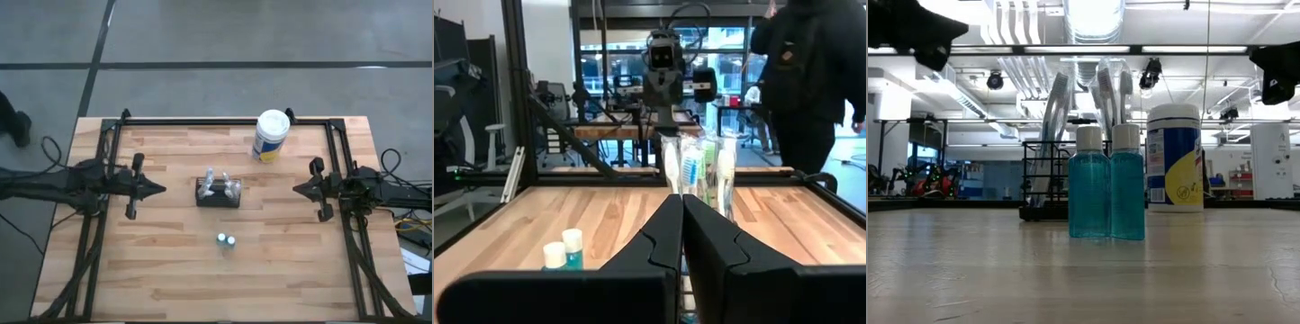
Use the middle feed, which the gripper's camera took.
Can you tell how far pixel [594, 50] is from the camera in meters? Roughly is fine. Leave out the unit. 3.7
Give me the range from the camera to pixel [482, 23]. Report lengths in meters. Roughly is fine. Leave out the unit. 3.3
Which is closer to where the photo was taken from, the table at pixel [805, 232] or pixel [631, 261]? pixel [631, 261]
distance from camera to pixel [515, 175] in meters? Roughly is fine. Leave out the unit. 0.7
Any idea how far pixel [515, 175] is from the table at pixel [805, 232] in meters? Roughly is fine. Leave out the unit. 0.6
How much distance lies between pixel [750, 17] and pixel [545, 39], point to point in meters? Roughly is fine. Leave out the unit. 2.7
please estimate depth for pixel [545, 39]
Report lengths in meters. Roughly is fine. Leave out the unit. 3.6
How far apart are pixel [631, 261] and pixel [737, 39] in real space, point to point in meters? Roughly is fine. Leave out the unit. 4.5
